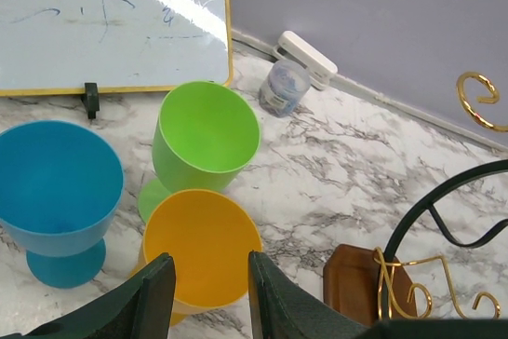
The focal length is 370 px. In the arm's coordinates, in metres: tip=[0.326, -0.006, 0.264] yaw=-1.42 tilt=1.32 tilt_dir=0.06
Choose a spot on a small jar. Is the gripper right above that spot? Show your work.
Small jar: at (286, 84)
Spot straight below the gripper: (135, 331)
Error right in the image ~ 0.161 m
Error up in the image ~ 0.320 m
Image right, in the arm's axes = (cos(yaw), sin(yaw)) = (cos(-1.42), sin(-1.42)) = (0.150, -0.989)
Image up, in the arm's axes = (-sin(yaw), cos(yaw)) = (0.989, 0.150)
Move = error right * image right + error up * image up = 0.161 * (0.150, -0.989) + 0.320 * (0.989, 0.150) = (0.341, -0.111) m
New position = tip + move = (0.326, -0.006) + (0.341, -0.111) = (0.667, -0.117) m
Length of the move = sqrt(0.341**2 + (-0.111)**2) = 0.359 m
Lined up (within 0.02 m)? 0.359 >= 0.02, so no
